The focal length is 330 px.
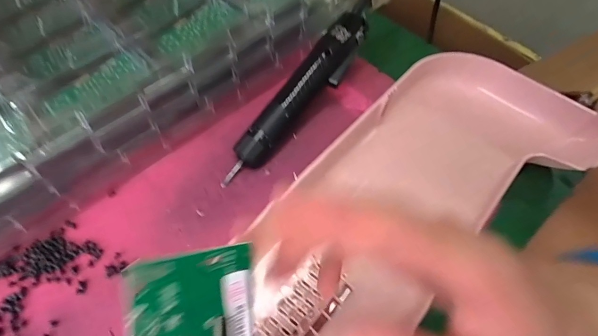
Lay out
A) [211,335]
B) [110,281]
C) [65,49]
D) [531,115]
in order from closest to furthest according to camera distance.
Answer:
[211,335] → [110,281] → [65,49] → [531,115]

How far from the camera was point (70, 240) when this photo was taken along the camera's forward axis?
0.284 m

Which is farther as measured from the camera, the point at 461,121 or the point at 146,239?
the point at 461,121

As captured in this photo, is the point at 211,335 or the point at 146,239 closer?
the point at 211,335

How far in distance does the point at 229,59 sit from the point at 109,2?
0.159 metres

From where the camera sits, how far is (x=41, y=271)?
0.269 m

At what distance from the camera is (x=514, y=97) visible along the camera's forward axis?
379mm

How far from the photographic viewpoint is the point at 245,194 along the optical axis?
324 mm

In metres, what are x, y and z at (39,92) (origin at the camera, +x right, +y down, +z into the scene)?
(-0.242, -0.070, 0.294)

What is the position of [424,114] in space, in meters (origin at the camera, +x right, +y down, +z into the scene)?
(0.140, -0.061, 0.389)

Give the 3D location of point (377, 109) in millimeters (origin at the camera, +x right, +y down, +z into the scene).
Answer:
(76, -58, 337)

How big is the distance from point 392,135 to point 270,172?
0.139 meters

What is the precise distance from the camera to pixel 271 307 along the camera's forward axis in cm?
26.5

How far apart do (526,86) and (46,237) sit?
49.6 centimetres

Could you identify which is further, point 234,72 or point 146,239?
point 234,72

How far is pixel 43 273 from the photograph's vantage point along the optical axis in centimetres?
26.9

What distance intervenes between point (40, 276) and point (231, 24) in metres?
0.296

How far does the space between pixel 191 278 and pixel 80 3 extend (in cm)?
36.5

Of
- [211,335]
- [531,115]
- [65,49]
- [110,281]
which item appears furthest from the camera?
[531,115]

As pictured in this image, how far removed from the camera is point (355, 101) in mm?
395

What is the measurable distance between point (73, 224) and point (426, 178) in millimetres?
347

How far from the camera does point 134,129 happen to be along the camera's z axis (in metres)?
0.297

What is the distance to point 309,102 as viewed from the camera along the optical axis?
0.355 m
